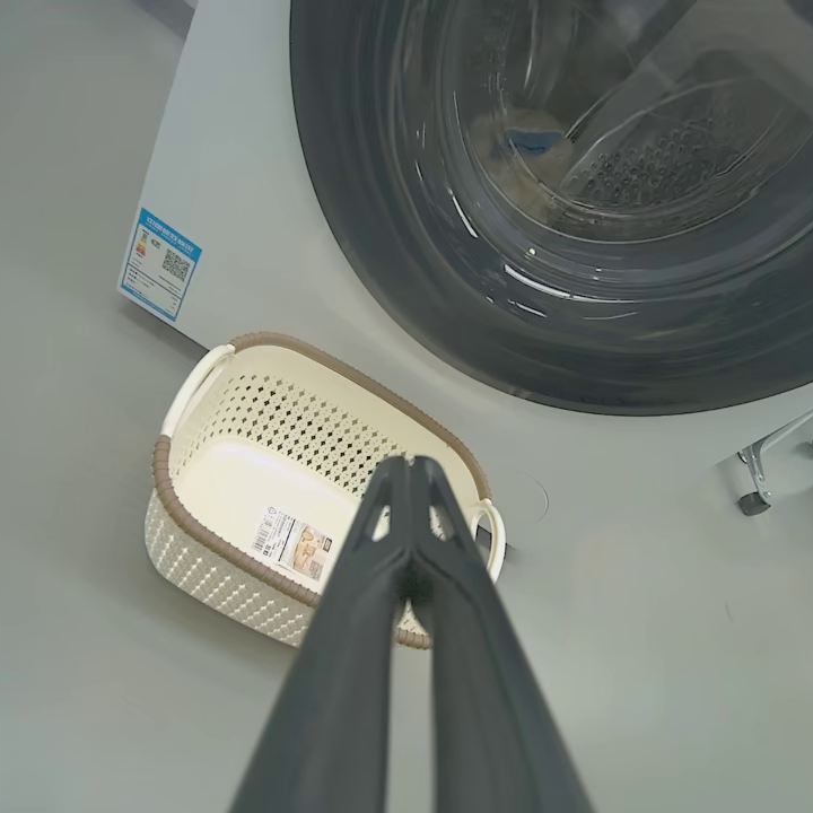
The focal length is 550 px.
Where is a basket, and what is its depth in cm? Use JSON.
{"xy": [285, 427], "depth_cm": 57.6}
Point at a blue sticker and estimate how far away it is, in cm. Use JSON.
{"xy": [164, 255], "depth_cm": 53.9}
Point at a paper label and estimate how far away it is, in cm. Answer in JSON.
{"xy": [295, 545], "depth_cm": 54.4}
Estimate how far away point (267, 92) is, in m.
0.412
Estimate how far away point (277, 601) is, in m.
0.387
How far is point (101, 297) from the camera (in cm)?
60.4
